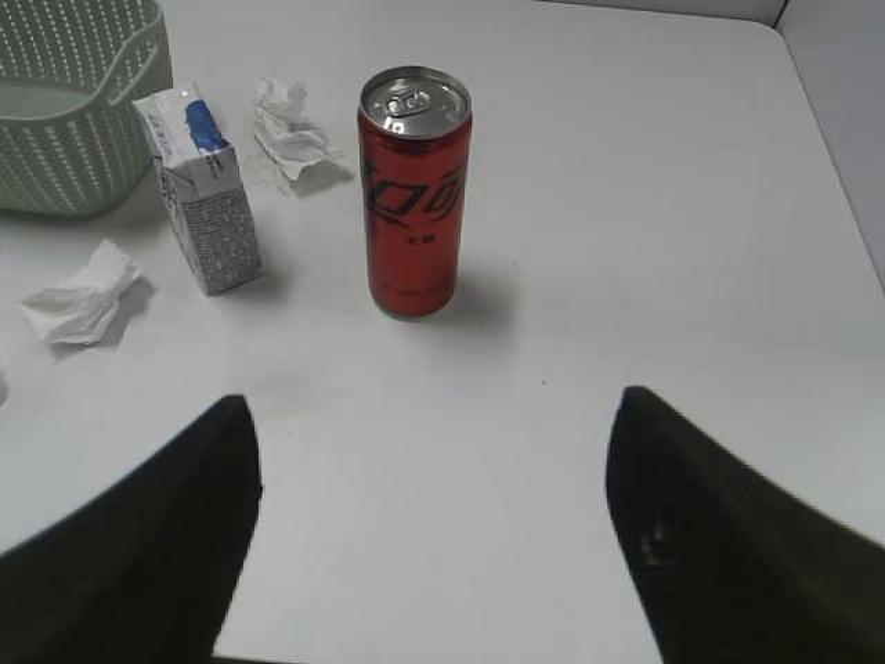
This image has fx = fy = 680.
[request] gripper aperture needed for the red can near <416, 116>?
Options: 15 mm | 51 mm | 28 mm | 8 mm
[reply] 51 mm
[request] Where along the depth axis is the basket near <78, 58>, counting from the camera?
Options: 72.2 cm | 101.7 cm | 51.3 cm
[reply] 51.3 cm
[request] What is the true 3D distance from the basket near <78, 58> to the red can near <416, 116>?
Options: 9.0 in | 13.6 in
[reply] 13.6 in
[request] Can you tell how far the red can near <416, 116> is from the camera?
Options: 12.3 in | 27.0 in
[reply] 12.3 in
